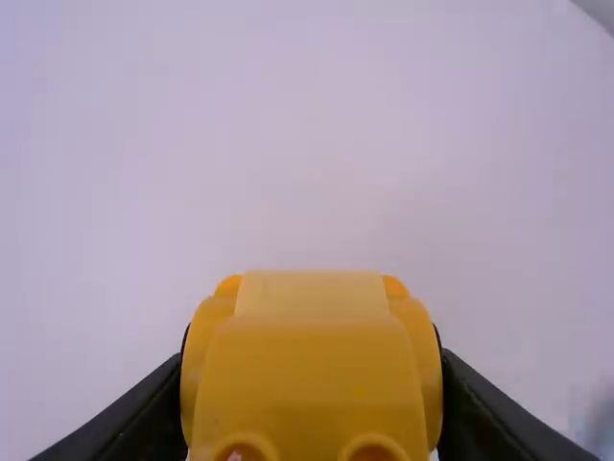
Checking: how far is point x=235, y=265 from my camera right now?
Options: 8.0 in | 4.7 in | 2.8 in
8.0 in
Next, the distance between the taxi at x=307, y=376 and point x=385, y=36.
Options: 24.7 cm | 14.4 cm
24.7 cm
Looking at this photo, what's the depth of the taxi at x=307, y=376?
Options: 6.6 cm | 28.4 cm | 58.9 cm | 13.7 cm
6.6 cm
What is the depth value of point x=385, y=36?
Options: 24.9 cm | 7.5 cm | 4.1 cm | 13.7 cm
24.9 cm
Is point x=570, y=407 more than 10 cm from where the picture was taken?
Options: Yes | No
Yes
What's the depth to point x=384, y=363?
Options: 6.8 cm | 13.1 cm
6.8 cm
